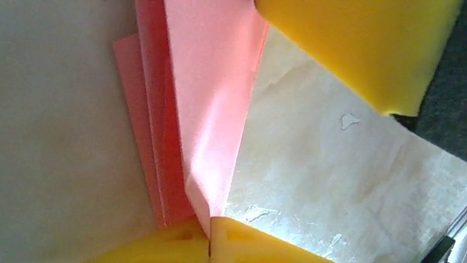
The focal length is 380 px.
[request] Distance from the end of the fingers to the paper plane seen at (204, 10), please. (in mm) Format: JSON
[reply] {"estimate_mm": 55}
